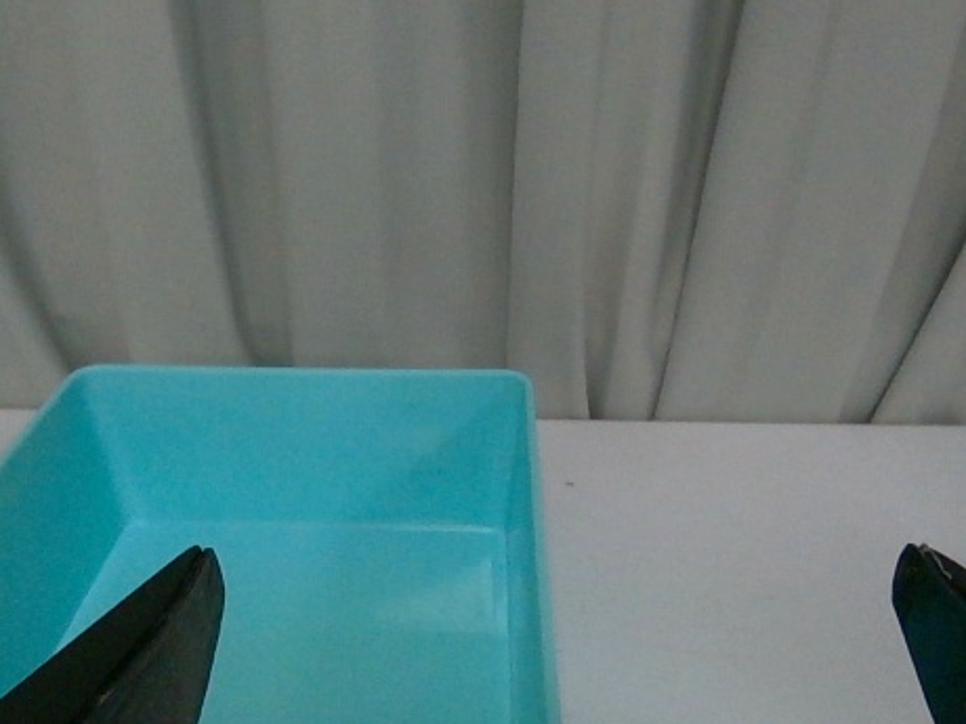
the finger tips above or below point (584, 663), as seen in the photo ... Above.
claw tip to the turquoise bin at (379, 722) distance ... 0.305 metres.
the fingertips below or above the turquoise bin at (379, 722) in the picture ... Above.
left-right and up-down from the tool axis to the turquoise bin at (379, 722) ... 0.049 metres to the left, 0.250 metres down.
